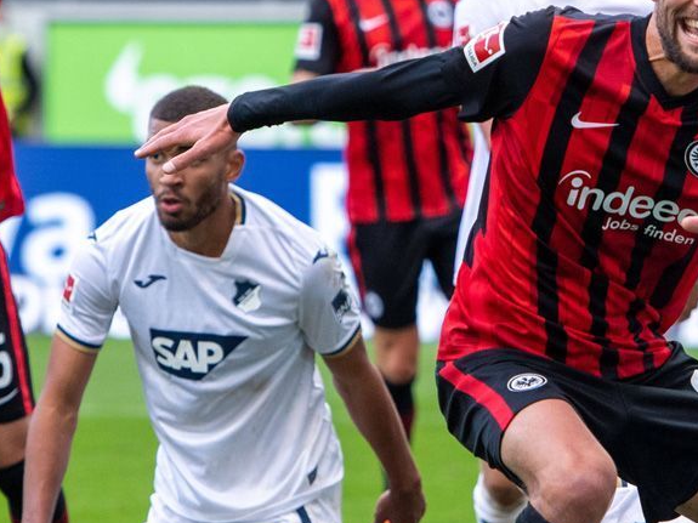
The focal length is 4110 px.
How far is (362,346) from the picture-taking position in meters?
11.1

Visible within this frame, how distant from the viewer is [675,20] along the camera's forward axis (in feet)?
27.8

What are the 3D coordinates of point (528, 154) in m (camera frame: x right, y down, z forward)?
(0.39, -0.23, 8.83)

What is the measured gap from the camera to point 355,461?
21080 millimetres

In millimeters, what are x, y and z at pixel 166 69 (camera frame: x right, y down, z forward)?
(-1534, -1618, 34768)

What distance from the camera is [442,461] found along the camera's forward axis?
68.8 ft

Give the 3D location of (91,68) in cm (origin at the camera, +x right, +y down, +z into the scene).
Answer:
(-219, -164, 3511)

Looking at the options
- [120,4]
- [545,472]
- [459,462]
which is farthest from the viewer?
[120,4]

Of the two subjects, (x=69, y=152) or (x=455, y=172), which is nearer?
(x=455, y=172)

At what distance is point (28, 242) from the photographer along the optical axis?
100.0 ft

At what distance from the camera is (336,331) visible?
11.1 m

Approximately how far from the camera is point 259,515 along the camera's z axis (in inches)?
453

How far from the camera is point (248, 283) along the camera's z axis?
442 inches

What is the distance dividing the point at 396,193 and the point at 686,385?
9153 mm

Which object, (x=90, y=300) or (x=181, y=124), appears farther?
(x=90, y=300)

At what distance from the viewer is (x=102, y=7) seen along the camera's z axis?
118 feet

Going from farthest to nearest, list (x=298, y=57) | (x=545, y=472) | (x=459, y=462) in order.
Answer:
(x=459, y=462)
(x=298, y=57)
(x=545, y=472)

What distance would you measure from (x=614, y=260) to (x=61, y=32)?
26.8 m

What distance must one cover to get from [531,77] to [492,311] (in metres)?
0.59

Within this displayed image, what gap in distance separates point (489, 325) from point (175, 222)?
6.71 feet

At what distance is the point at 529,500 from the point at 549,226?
0.94 m

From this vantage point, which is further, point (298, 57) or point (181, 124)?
point (298, 57)

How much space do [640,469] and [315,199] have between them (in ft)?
70.0
